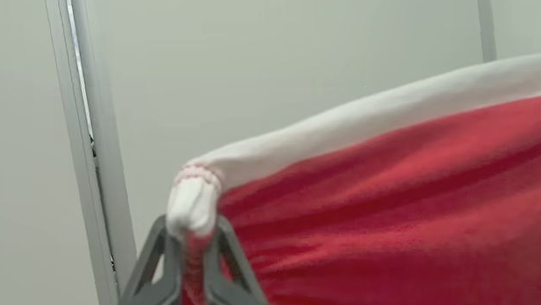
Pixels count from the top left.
Now determine: point (14, 288) or point (94, 210), which is farther from the camera? Use a full sentence. When point (14, 288) and point (94, 210) are compared by camera distance, the farther is point (94, 210).
Now determine: point (366, 52) or point (161, 23), which is farther from the camera? Use a full sentence. When point (366, 52) and point (161, 23) are compared by camera distance, the farther is point (366, 52).
Now determine: point (78, 149) or point (239, 5), which is farther from the camera? Use a full sentence. When point (78, 149) and point (239, 5) are compared by camera distance, the farther is point (239, 5).
Camera distance of point (5, 89)? Use a full sentence. Relative to the camera, point (5, 89) sits at a depth of 21.2 inches.
